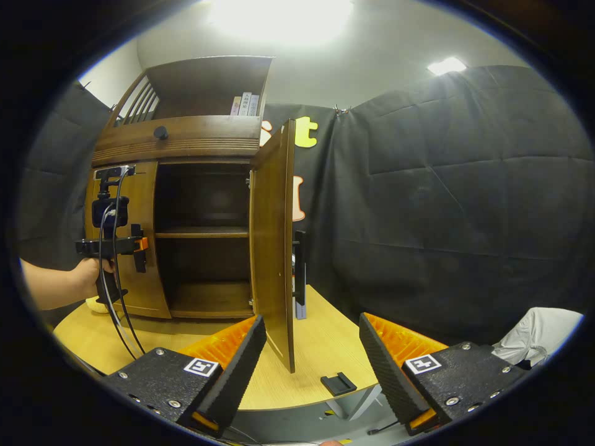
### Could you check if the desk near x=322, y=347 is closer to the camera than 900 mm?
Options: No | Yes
Yes

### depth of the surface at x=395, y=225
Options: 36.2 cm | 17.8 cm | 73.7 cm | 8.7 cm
73.7 cm

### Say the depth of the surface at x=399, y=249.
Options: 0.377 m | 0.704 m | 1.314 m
0.704 m

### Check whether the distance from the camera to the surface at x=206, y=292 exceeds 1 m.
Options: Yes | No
No

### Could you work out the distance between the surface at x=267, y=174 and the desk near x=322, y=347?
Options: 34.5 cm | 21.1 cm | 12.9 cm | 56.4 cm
56.4 cm

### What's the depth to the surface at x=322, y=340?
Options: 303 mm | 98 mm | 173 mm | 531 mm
531 mm

